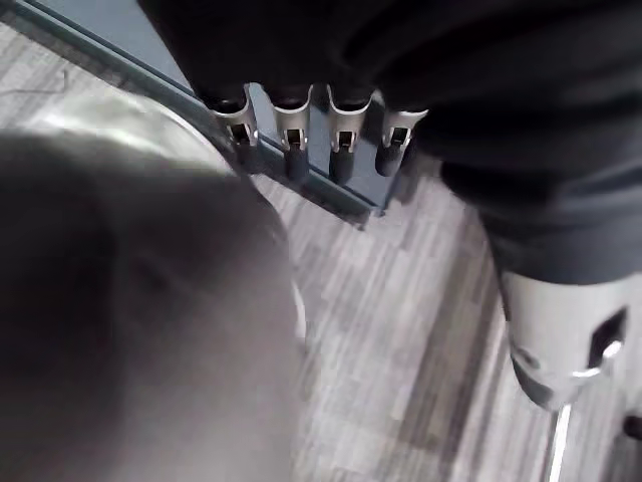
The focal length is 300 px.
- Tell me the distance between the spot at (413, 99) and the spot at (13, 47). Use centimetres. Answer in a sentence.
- distance from the spot at (413, 99) to the spot at (13, 47) is roughly 75.6 centimeters
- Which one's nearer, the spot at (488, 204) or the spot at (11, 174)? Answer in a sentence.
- Of the two, the spot at (488, 204) and the spot at (11, 174), the one nearest the camera is the spot at (488, 204).
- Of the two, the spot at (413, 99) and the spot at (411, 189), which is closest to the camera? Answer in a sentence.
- In the comparison between the spot at (413, 99) and the spot at (411, 189), the closer to the camera is the spot at (413, 99).
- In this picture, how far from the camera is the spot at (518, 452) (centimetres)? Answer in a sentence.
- From the look of it, the spot at (518, 452) is 73.2 centimeters from the camera.
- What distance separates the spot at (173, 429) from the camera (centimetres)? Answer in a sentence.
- The camera is separated from the spot at (173, 429) by 10.0 centimeters.
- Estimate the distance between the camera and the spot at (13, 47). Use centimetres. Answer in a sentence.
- Along the camera's viewing axis, the spot at (13, 47) is 49.2 centimeters out.
